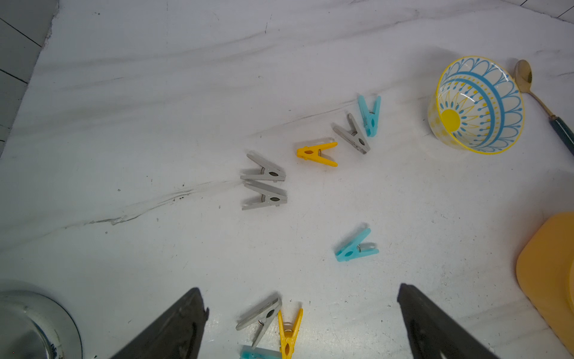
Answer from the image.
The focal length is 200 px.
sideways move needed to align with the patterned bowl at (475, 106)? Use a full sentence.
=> To line the gripper up with the patterned bowl at (475, 106), it needs to move 10 in to the right.
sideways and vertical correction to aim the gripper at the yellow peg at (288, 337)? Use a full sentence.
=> Before approaching the yellow peg at (288, 337), the arm must first move 0 in to the left and 7 in down.
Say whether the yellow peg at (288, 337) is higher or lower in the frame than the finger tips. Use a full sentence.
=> In the frame, the yellow peg at (288, 337) appears lower than the finger tips.
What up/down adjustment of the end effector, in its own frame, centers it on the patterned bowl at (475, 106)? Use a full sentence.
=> In tool coordinates, the vertical delta from the gripper's pointing axis to the patterned bowl at (475, 106) is 2 in up.
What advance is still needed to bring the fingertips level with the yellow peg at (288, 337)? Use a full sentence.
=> Moving straight along its axis, the tool tip reaches the level of the yellow peg at (288, 337) after 3 in.
